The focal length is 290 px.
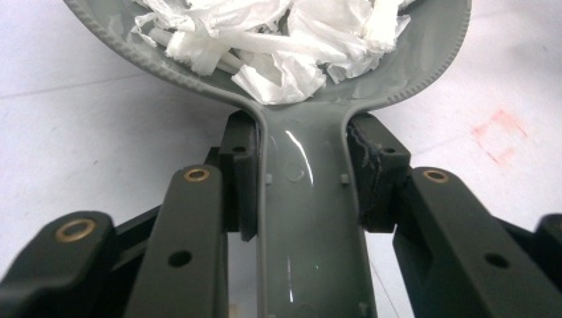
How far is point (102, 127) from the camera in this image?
132 millimetres

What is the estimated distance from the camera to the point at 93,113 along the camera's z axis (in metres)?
0.134

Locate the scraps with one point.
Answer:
(279, 40)

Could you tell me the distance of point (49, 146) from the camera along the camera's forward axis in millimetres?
123

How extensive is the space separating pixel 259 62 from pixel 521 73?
0.235 metres

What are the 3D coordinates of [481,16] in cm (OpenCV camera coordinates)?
(17.6, -12.6, 25.1)

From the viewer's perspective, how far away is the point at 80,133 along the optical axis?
12.9 cm

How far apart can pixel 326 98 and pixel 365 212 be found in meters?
0.052

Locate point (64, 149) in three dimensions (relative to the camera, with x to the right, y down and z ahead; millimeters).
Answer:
(-94, -4, 124)

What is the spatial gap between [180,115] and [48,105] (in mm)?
58

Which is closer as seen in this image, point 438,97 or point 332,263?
point 332,263

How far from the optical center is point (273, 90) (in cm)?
10.9

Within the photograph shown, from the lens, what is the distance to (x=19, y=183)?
0.115 metres

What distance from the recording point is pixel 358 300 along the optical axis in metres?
0.072

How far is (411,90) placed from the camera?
10.8cm

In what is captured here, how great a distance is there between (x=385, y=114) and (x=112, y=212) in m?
0.155

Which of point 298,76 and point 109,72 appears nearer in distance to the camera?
point 298,76

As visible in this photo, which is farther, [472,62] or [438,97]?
[472,62]
